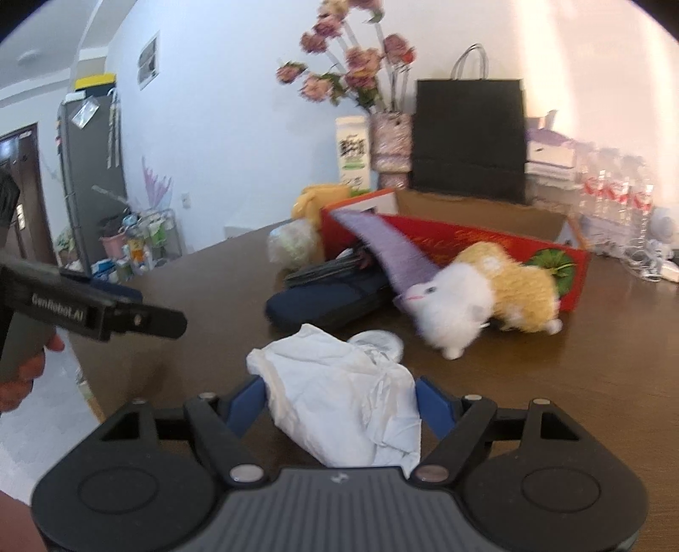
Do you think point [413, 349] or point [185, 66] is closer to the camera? point [413, 349]
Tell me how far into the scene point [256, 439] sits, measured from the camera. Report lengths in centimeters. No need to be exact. 17
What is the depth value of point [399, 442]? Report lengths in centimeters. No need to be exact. 12
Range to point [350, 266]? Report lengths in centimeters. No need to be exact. 30
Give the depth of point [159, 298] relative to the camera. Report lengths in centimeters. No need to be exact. 36
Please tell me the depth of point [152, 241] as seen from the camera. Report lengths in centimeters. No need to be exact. 159
